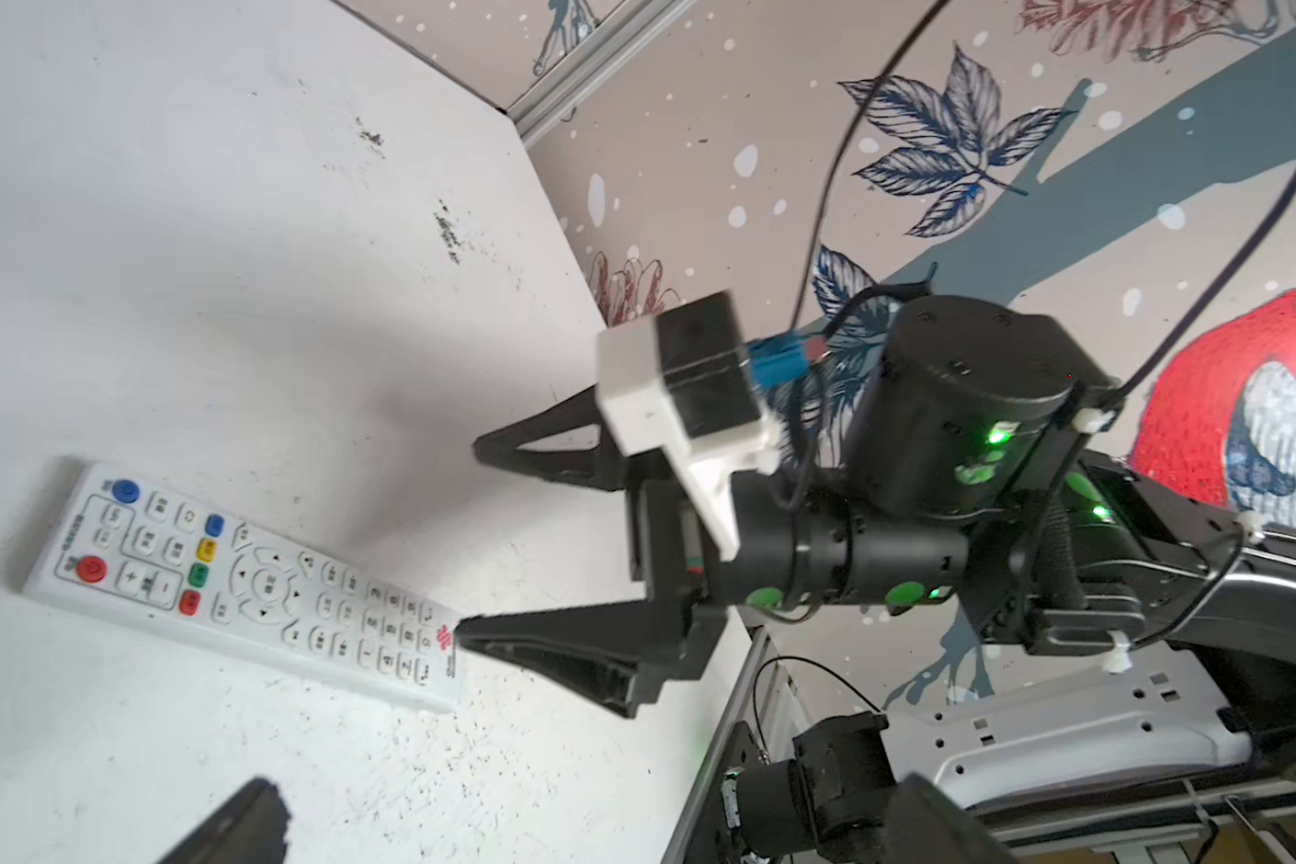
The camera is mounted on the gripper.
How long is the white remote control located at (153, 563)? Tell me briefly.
My estimate is 176 millimeters.
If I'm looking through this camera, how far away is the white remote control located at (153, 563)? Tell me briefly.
That's 228 millimeters.
